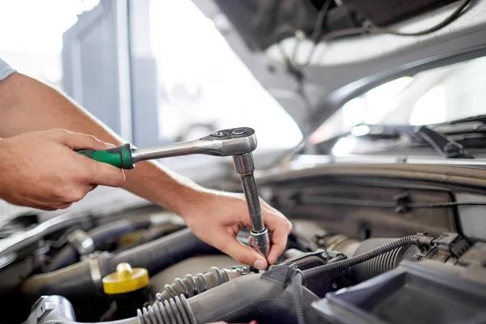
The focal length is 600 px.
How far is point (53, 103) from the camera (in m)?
0.84
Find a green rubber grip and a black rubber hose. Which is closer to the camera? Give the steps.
Green rubber grip: at (112, 156), depth ≈ 65.4 cm
Black rubber hose: at (108, 264), depth ≈ 86.5 cm
Comparison: 65.4 < 86.5
Closer to the camera: green rubber grip
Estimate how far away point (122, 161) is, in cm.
65.3
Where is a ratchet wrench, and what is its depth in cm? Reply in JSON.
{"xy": [206, 147], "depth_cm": 66.1}
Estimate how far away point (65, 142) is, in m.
0.65
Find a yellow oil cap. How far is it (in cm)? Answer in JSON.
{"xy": [125, 279], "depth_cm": 76.8}
